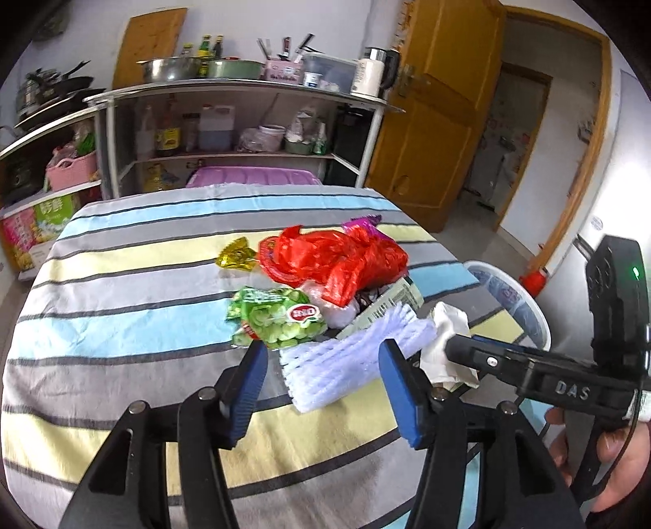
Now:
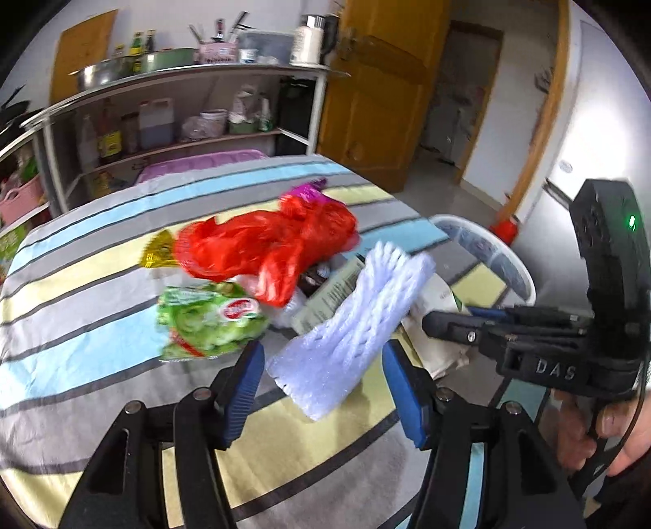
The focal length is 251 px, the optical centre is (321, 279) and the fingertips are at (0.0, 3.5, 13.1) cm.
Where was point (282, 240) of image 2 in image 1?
[349, 256]
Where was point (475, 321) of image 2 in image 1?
[497, 349]
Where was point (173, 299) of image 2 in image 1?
[248, 297]
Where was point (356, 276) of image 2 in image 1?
[400, 298]
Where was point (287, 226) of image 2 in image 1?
[354, 247]
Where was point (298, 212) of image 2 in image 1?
[363, 239]
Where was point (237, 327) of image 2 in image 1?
[299, 327]
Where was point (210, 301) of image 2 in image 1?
[279, 303]
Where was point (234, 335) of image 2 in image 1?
[296, 333]
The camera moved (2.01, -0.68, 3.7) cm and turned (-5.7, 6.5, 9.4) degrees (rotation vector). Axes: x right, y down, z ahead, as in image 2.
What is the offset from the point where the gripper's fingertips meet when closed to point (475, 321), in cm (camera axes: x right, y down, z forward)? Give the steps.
Same point in image 1: (497, 349)
Lens distortion: too large to triangulate
Estimated depth: about 12.7 cm
Right of the camera: about 9.2 cm
Down from the camera: about 2.5 cm
Offset = (right, down, depth) - fingertips = (9.2, 2.5, 12.7) - (0.0, 3.5, 13.1) = (9.2, -1.0, -0.4) cm
Between the fingers? no
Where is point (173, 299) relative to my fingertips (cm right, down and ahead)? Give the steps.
Same point in image 1: (248, 297)
Lens distortion: too large to triangulate
Estimated depth: about 12.2 cm
Right of the camera: about -8.3 cm
Down from the camera: about 1.1 cm
Offset = (right, down, depth) - fingertips = (-8.3, 1.1, 12.2) - (0.0, 3.5, 13.1) = (-8.3, -2.4, -0.9) cm
Between the fingers? no
